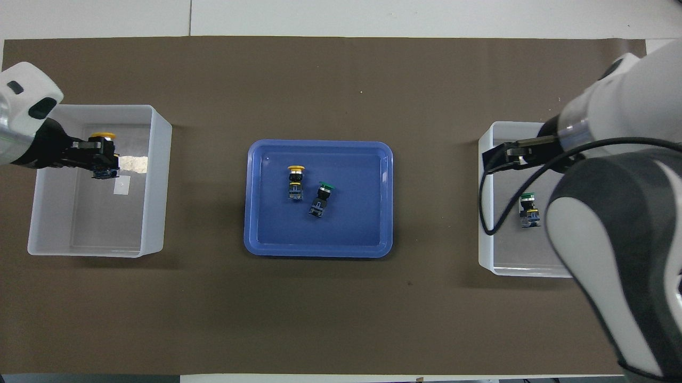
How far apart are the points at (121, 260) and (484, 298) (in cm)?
83.5
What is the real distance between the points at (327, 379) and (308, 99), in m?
0.647
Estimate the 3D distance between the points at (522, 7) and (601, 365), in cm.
86.3
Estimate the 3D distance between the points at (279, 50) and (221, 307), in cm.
62.4
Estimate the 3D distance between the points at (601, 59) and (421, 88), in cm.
44.4
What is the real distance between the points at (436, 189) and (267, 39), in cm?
54.8
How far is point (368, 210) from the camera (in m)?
0.848
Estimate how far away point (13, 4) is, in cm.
92.1
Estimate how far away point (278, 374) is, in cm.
81.4
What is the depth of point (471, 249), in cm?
84.2
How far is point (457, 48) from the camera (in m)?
0.891
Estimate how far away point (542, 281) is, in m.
0.838
